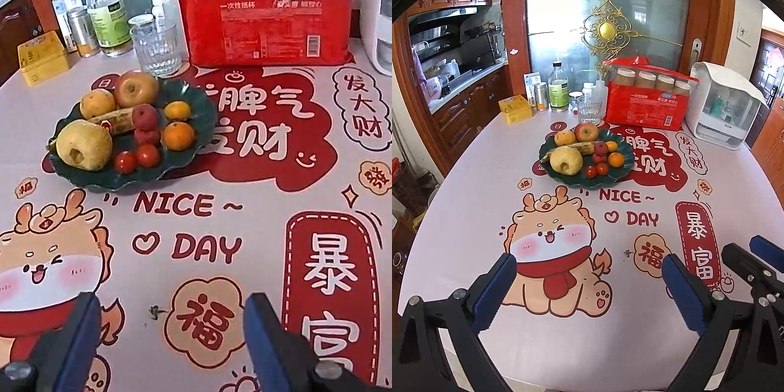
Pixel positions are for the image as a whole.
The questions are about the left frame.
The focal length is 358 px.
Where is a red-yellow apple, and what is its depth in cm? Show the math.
Pixel: (136, 89)
Edge pixels: (114, 93), (158, 84)
Size in the image = √((158 - 114)² + (93 - 84)²) = 45 px
Actual size ≈ 6.6 cm
Distance = focal length · actual size / size in the image = 358 · 6.6 / 45 = 52.5 cm
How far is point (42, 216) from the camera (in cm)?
44.1
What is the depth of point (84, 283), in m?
0.366
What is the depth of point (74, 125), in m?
0.429
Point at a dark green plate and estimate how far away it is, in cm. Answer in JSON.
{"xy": [197, 148], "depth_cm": 44.1}
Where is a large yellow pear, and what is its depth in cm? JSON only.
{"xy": [84, 145], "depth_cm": 42.4}
